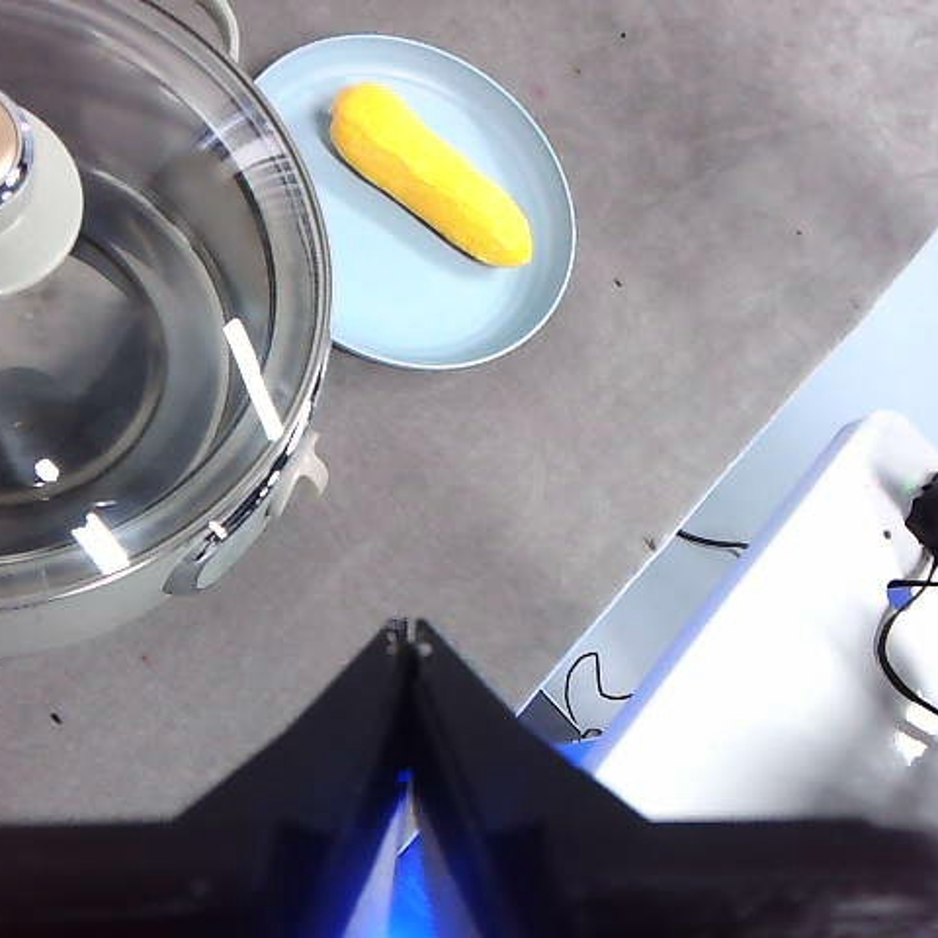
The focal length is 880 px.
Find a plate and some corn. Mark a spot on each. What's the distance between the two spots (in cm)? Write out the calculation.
Plate: at (393, 294), depth ≈ 48.3 cm
Corn: at (428, 174), depth ≈ 47.1 cm
Gap across the image ≈ 6.3 cm
Depth gap = 48.3 − 47.1 = 1.2 cm
Total distance = √(gap across the image² + depth gap²) = √(6.3² + 1.2²) = 6.4 cm
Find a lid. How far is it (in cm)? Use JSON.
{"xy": [22, 315], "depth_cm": 36.1}
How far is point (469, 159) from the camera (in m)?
0.520
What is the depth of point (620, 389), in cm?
51.8
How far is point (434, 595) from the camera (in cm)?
45.3
